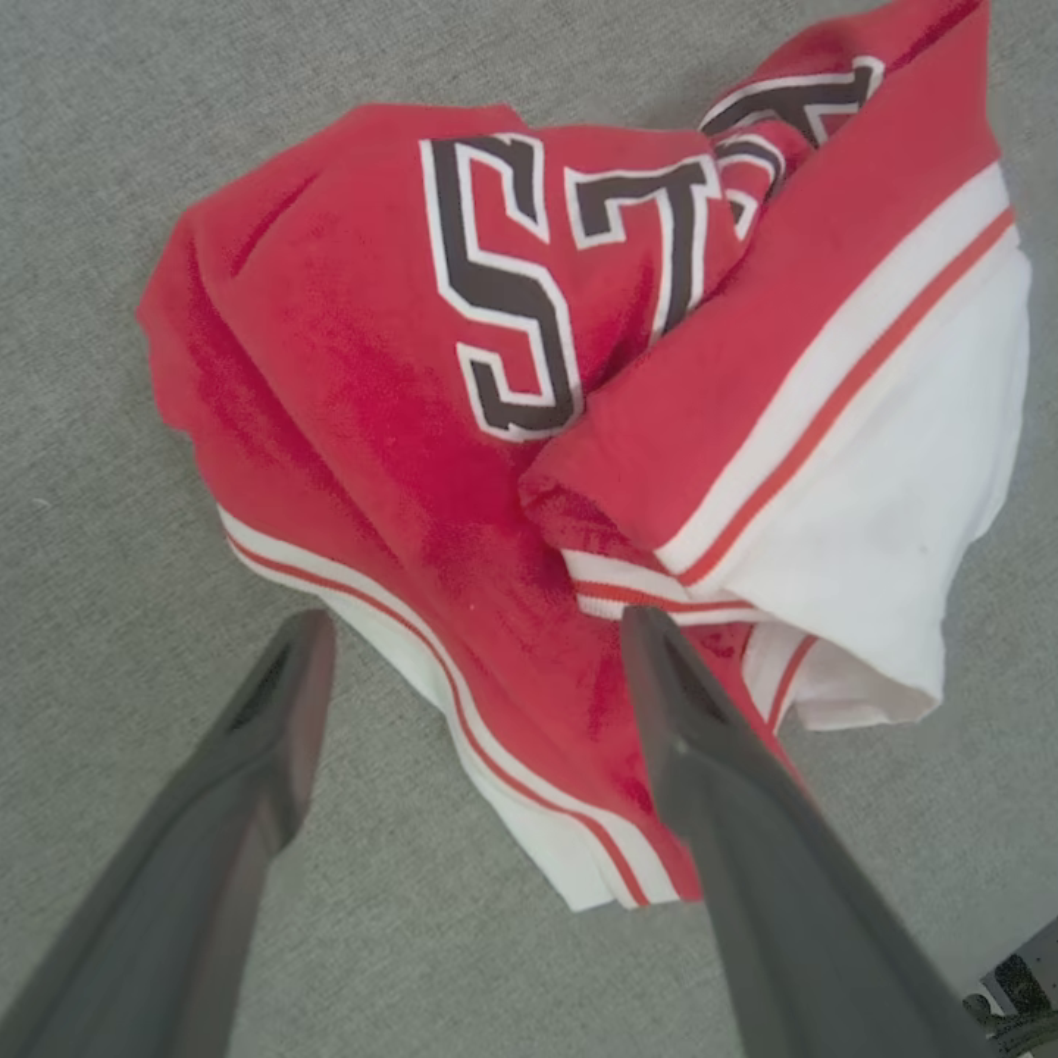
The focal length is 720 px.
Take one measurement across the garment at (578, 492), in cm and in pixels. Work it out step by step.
Real size: about 16.7 cm
Opposite edges: (242, 559), (1018, 405)
Size in the image = sqrt((1018 - 242)^2 + (559 - 405)^2) = 791 px
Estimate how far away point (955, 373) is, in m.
0.130
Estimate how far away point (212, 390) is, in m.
0.150
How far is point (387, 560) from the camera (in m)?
0.156
